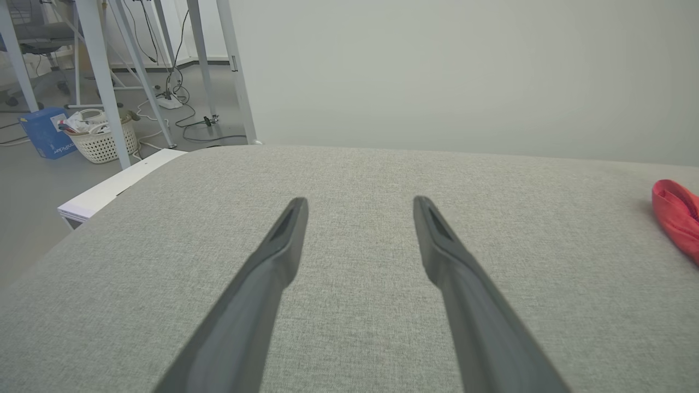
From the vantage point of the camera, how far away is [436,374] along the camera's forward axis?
0.163m

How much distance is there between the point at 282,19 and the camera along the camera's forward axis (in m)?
0.544

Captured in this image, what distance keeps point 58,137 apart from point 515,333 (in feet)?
5.676

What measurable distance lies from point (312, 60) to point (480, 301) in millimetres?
611

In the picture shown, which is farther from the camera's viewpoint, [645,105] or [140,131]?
[140,131]

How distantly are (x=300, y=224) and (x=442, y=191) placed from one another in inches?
10.06

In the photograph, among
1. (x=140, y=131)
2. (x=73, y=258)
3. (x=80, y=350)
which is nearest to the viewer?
(x=80, y=350)

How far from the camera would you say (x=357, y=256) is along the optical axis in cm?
23.4

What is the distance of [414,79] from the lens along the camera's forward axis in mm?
567

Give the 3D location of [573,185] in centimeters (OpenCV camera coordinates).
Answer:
(28.5, -0.2, 32.9)

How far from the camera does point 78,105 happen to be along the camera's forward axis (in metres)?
1.654

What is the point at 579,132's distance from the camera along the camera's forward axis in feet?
1.873

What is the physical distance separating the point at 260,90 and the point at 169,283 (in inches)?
20.85

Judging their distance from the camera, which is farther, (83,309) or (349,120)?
(349,120)

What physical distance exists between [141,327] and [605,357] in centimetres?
32.2

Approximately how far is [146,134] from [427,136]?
141.8 centimetres

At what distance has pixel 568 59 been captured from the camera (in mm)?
498

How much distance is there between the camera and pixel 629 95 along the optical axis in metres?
0.513

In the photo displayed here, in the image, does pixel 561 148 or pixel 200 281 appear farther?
pixel 561 148

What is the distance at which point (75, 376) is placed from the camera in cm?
16.1

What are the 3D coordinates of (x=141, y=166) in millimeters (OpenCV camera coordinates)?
(-605, -62, 759)

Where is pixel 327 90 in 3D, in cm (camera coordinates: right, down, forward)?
(-4.8, -22.3, 61.2)

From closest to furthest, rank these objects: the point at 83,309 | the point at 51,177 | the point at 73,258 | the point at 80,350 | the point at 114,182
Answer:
the point at 80,350
the point at 83,309
the point at 73,258
the point at 114,182
the point at 51,177
